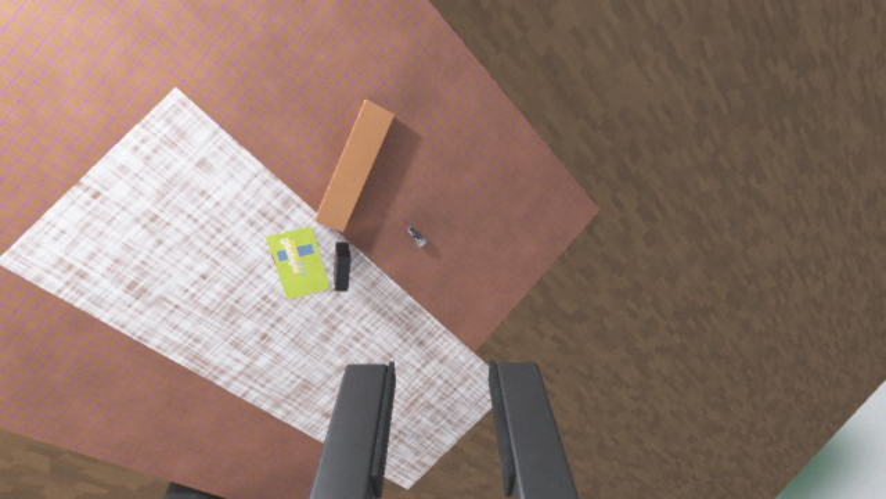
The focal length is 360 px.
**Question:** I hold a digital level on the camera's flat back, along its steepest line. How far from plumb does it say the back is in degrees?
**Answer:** 65

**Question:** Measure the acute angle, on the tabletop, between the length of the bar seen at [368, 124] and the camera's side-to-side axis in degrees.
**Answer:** 63

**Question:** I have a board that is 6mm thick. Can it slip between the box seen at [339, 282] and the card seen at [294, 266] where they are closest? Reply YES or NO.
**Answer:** YES

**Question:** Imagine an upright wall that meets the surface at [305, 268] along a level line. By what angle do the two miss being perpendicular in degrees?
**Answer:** 0

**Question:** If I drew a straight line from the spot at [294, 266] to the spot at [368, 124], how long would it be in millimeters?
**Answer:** 197

